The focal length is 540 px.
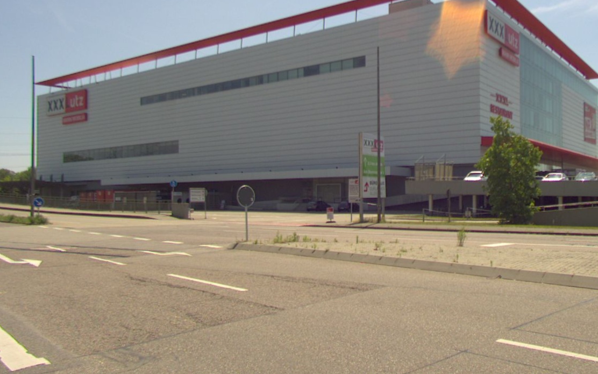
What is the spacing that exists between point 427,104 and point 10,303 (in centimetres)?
6698

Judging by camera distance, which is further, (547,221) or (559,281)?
(547,221)

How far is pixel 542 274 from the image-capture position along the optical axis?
30.5 feet

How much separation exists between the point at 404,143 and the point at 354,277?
6425 centimetres

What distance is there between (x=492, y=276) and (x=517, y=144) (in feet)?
80.8

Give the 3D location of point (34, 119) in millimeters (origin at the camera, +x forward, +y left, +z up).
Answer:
(40638, 18392, 4635)

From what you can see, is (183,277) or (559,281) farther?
(183,277)

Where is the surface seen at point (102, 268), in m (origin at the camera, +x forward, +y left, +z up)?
(14.66, 4.98, -2.05)

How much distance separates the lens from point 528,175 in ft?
103

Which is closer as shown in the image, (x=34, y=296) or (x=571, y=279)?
(x=571, y=279)

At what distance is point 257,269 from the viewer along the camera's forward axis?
12984 mm

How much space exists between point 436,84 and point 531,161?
41.2 metres

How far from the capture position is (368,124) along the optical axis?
77472 millimetres

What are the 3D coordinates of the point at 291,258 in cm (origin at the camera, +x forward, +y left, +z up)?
(1464, 16, -188)

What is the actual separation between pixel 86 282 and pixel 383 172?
2772 centimetres

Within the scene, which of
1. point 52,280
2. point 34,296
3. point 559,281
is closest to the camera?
point 559,281

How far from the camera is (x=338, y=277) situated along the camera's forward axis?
36.6 ft

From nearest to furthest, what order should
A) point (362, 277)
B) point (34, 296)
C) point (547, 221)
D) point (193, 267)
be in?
1. point (34, 296)
2. point (362, 277)
3. point (193, 267)
4. point (547, 221)

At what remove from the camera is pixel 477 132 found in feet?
217

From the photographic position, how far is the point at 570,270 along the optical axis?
31.9 feet

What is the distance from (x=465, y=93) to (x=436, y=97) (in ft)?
14.1

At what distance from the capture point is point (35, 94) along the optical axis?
4068cm

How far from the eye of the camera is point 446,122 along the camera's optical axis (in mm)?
69060
